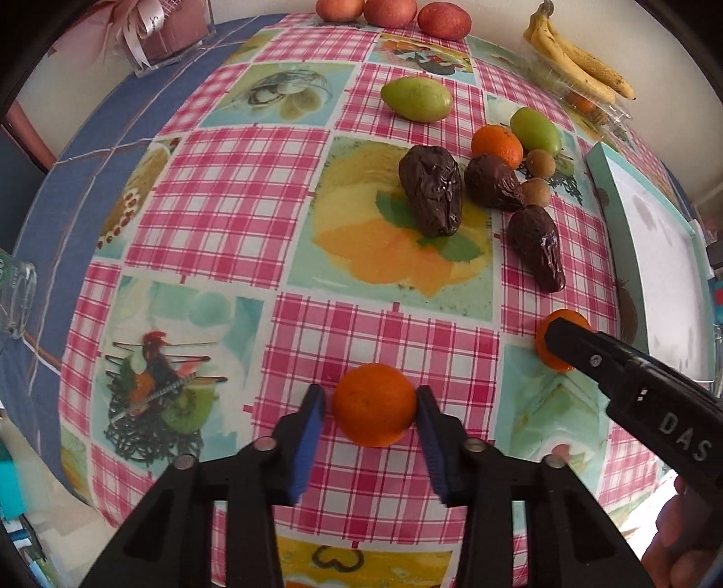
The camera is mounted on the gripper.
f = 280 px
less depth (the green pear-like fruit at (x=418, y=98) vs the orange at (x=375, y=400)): orange
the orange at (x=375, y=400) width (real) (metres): 0.03
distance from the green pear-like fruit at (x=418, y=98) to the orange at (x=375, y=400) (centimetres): 19
